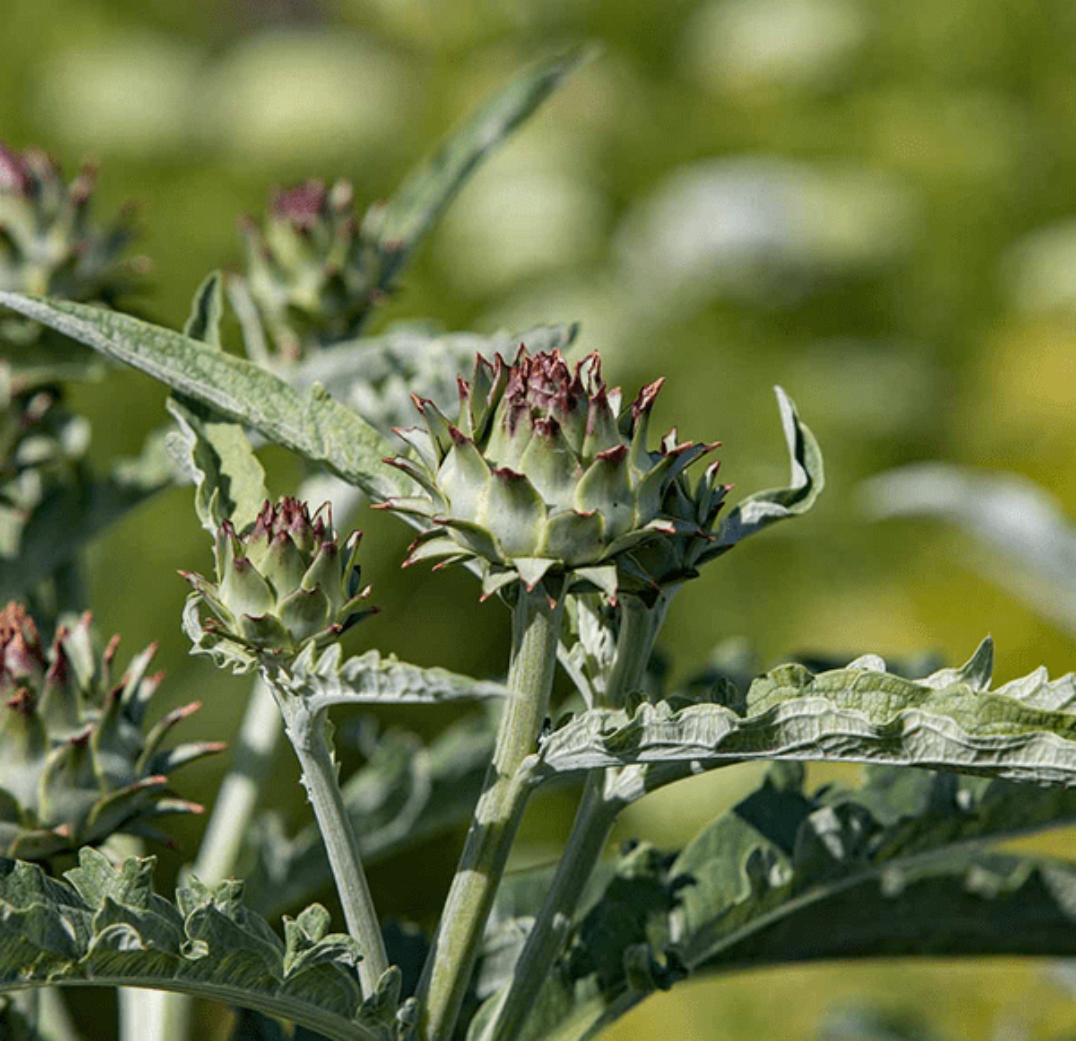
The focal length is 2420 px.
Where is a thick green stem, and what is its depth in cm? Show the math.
Position in the image: (334, 831)
Edges: (269, 677), (373, 989)
Apparent span = sqrt((373 - 269)**2 + (989 - 677)**2) = 329 px
True span ~ 9.3 cm
Depth = focal length * true span / apparent span = 2420 * 9.3 / 329 = 68.4 cm
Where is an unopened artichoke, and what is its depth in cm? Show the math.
Position in the image: (542, 474)
Edges: (391, 460), (711, 449)
Apparent span = sqrt((711 - 391)**2 + (460 - 449)**2) = 320 px
True span ~ 8.9 cm
Depth = focal length * true span / apparent span = 2420 * 8.9 / 320 = 67.3 cm
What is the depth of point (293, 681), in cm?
67.6
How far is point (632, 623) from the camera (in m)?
0.711
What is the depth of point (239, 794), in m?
0.908
